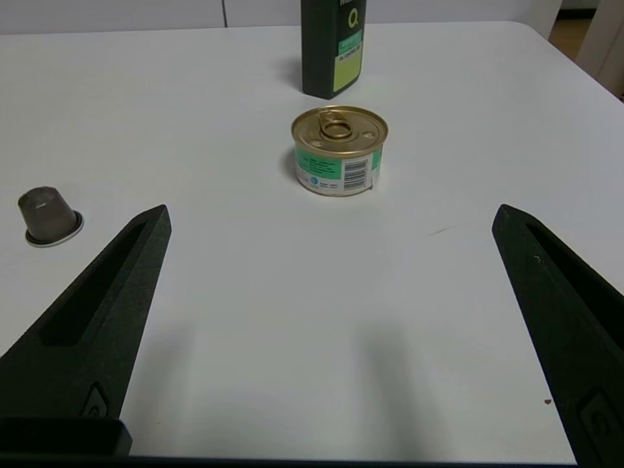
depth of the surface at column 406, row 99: 41 cm
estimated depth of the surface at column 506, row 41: 52 cm
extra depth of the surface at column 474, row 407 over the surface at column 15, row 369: 13 cm
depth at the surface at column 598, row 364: 8 cm
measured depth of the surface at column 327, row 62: 38 cm
